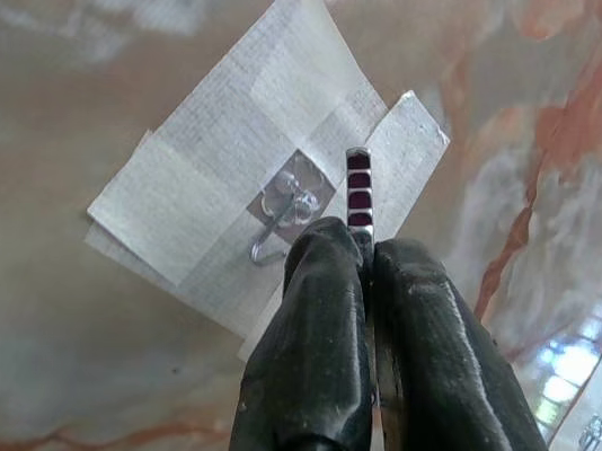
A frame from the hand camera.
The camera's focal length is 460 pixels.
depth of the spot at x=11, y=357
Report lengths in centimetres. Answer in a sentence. The range from the camera to the spot at x=11, y=357 is 11.5 centimetres.
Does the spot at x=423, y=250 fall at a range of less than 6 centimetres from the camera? Nope
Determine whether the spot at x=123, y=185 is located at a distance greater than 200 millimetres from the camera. Nope
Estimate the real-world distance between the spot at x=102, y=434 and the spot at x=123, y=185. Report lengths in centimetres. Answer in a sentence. In the real scene, the spot at x=102, y=434 and the spot at x=123, y=185 are separated by 7.4 centimetres, point to point.
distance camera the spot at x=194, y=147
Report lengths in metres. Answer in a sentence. The distance from the camera to the spot at x=194, y=147 is 0.123 metres.
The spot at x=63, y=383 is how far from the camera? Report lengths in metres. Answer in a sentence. The z-distance from the camera to the spot at x=63, y=383 is 0.123 metres.
